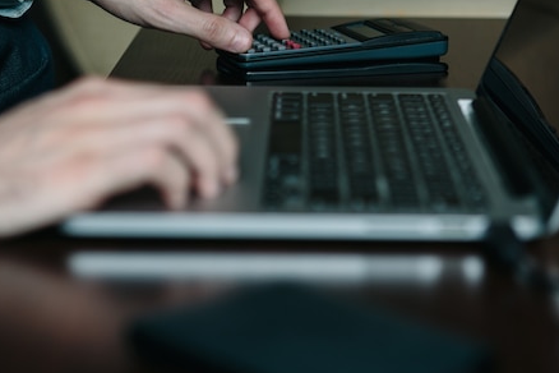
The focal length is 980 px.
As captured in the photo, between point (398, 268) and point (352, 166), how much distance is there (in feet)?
0.39

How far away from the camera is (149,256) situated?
58cm

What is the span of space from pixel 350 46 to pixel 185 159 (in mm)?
504

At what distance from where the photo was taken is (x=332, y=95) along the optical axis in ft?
2.92

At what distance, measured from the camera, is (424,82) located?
1.08 m

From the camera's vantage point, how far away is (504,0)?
1.96 metres

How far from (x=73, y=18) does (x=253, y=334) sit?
6.39 ft

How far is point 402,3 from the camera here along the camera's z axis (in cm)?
200

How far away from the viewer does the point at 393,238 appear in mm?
600

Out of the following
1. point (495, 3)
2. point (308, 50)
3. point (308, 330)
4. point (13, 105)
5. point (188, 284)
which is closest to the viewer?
point (308, 330)

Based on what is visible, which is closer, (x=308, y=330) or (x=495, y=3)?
(x=308, y=330)

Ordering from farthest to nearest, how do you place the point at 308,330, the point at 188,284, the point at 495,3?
the point at 495,3 > the point at 188,284 > the point at 308,330

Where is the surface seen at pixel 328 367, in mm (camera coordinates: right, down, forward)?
(20, 75, 404)

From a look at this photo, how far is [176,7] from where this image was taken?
111 cm

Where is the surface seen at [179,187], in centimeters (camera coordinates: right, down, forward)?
(-6, 0, 58)

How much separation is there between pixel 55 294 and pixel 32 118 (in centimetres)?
12

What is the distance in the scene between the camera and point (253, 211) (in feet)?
1.96

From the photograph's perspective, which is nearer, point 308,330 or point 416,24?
point 308,330

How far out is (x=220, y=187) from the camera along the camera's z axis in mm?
628

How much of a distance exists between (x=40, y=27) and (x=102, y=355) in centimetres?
190

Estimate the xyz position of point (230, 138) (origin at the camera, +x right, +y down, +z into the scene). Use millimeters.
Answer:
(-31, -30, 621)

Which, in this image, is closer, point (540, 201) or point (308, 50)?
point (540, 201)

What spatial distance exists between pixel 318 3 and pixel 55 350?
1.63 metres
